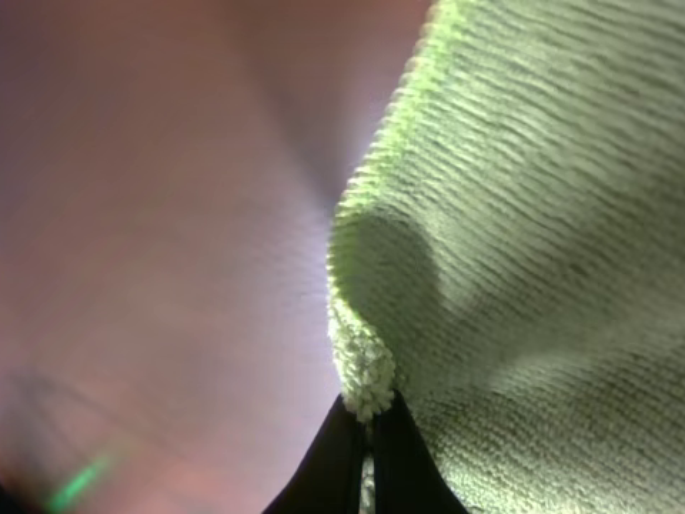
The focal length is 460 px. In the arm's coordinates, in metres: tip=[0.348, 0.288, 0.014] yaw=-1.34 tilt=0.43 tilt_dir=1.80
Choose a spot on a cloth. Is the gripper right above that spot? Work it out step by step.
Cloth: pixel (577, 250)
Spot straight below the gripper: (406, 358)
Gap right in the image ≈ 0.032 m
Gap up in the image ≈ 0.040 m
Image right, in the arm's axes = (cos(yaw), sin(yaw)) = (cos(-1.34), sin(-1.34)) = (0.229, -0.973)
Image up, in the arm's axes = (-sin(yaw), cos(yaw)) = (0.973, 0.229)
Move = gap right * image right + gap up * image up = 0.032 * (0.229, -0.973) + 0.040 * (0.973, 0.229) = (0.046, -0.022) m
New position = tip + move = (0.348, 0.288) + (0.046, -0.022) = (0.394, 0.266) m
Distance to move = sqrt(0.046^2 + (-0.022)^2) = 0.051 m
Lined up (within 0.02 m)? 0.051 >= 0.02, so no
